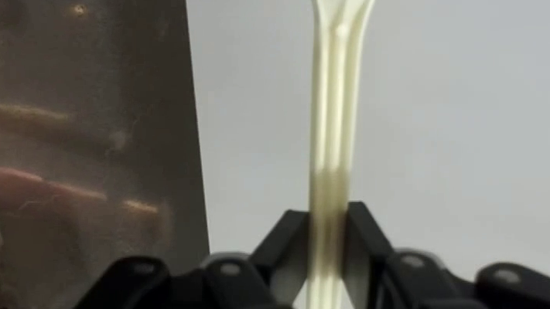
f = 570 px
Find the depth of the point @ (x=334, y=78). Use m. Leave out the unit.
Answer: 0.144
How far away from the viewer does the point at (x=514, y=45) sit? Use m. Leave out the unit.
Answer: 0.189
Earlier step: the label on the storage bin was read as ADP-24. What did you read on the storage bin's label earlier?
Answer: ADP-24
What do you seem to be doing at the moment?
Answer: I seem to be gripping or about to grip a pale, ridged, utensil-like object.
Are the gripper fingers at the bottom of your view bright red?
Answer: No, the gripper fingers are black.
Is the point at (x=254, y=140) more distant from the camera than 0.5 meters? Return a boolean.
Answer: False
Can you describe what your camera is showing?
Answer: A long, pale, ridged utensil-like object stands upright between black gripper fingers, in front of a plain light grey surface with a dark, shiny, reflective panel on the left.
